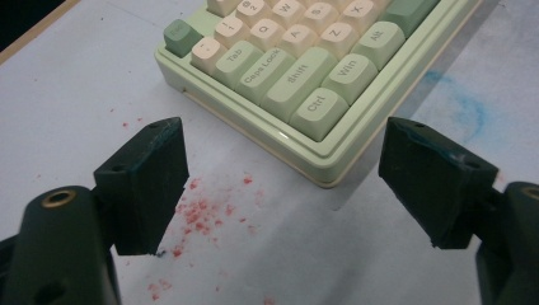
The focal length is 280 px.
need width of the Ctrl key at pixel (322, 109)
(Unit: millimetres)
about 23 millimeters
